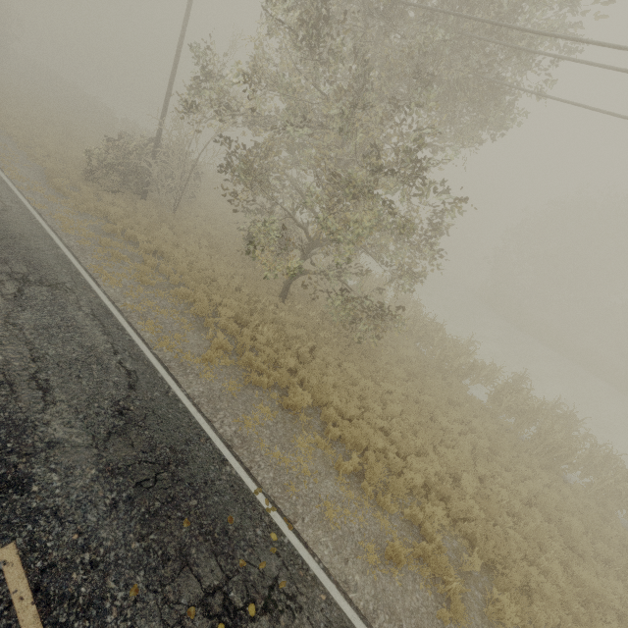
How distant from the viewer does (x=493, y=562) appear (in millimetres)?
8102

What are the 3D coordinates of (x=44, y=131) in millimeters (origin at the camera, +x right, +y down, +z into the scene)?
(-19086, -12898, 22250)

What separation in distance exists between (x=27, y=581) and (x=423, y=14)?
13.9 meters

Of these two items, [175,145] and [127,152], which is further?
[127,152]

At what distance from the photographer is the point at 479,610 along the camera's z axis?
678 centimetres

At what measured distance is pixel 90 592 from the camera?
14.6ft

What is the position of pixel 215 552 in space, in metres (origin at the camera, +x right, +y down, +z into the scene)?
(-1.73, 4.19, 5.50)

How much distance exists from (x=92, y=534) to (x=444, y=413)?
38.7 feet

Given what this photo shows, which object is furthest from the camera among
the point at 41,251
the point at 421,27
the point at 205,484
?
the point at 41,251

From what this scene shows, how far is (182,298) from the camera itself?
12023mm

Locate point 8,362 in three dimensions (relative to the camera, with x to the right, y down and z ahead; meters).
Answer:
(-6.63, 1.05, 6.81)

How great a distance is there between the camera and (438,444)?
11.0 meters

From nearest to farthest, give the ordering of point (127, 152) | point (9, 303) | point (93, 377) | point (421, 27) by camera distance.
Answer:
point (93, 377) < point (9, 303) < point (421, 27) < point (127, 152)

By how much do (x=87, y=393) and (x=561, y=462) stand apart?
53.8 ft

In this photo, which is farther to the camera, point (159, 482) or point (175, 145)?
point (175, 145)

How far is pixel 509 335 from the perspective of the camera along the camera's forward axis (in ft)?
101

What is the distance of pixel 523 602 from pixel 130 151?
2364 cm

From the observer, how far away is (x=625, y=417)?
24.4 meters

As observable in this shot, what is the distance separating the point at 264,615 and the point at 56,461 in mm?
4453

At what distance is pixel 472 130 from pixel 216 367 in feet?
38.3

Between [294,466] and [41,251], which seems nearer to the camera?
[294,466]

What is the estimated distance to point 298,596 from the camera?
18.1ft

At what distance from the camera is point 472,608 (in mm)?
6758
